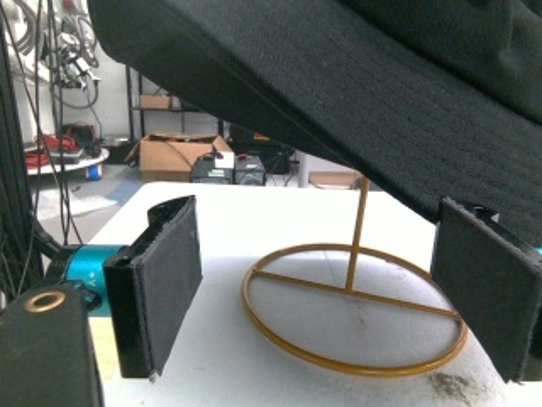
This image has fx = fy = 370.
the spot at (356, 27) z-depth	15.3 cm
Distance (the spot at (327, 78), the spot at (363, 73))	1.9 cm
the spot at (327, 78) depth (from camera)	13.6 cm
foreground pick, the spot at (342, 389) vs the spot at (363, 73)	the spot at (363, 73)
the spot at (436, 95) range from camera	15.8 cm
